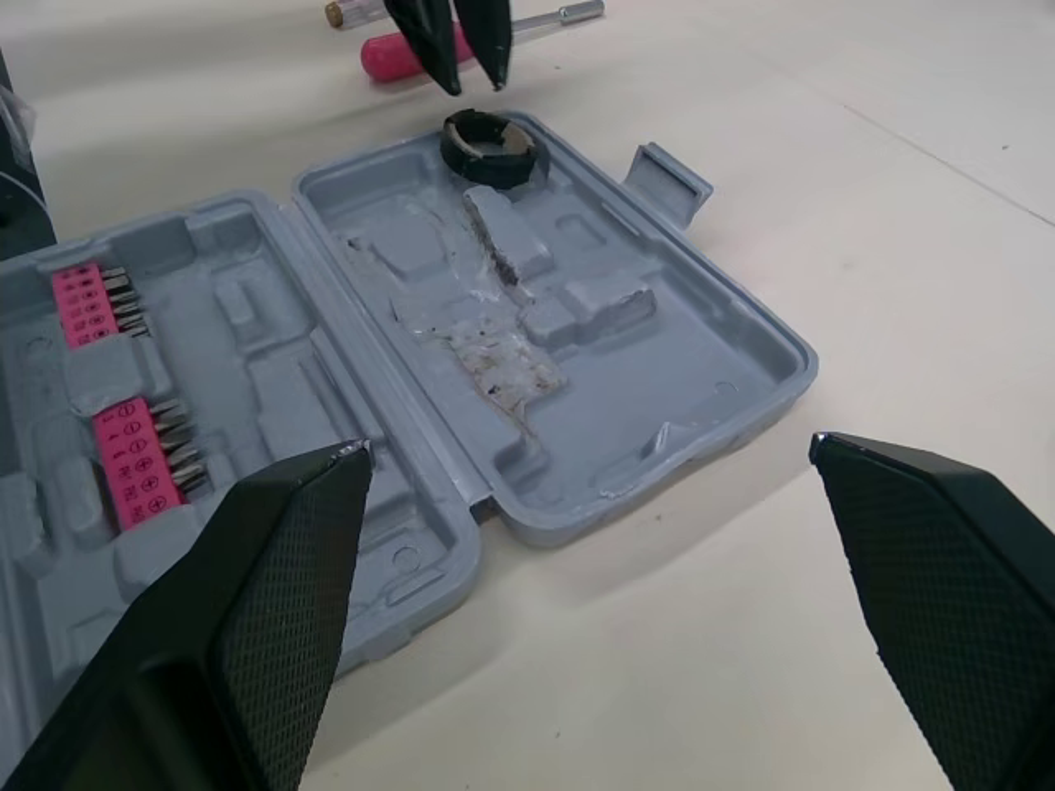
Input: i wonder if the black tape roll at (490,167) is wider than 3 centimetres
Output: yes
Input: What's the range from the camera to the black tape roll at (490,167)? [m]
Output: The depth is 0.284 metres.
